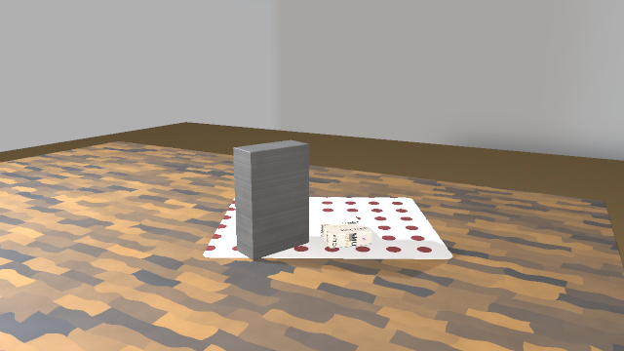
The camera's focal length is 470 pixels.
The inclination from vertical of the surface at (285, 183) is 0°.
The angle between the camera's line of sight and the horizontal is 14°.
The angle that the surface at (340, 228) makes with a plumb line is 90°.
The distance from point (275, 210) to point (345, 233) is 0.123 metres.
